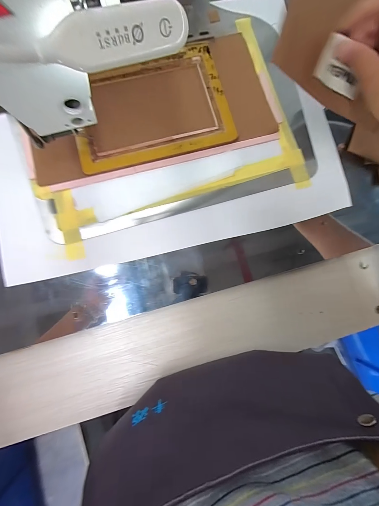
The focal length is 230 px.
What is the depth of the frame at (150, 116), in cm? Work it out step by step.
Endpoints: (74, 140), (226, 99)
Actual span ~ 23.2 cm
Apparent span = sqrt((226 - 74)**2 + (140 - 99)**2) = 157 px
Distance = focal length * actual span / apparent span = 230 * 23.2 / 157 = 34.0 cm
